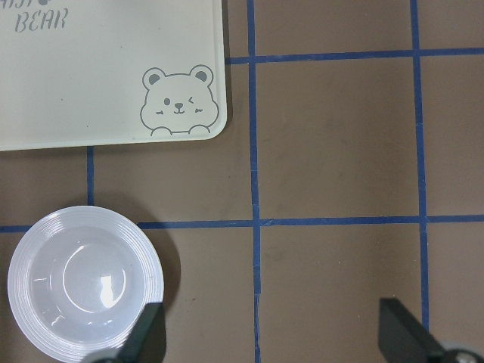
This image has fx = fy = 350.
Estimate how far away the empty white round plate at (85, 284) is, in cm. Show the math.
Actual size ≈ 22.6 cm
Edge pixels: (7, 284), (163, 284)
Size in the image = 163 − 7 = 156 px
Depth = focal length × actual size / size in the image = 350 × 22.6 / 156 = 50.7 cm
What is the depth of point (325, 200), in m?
0.508
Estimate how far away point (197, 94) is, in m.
0.515
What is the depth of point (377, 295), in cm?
50.3
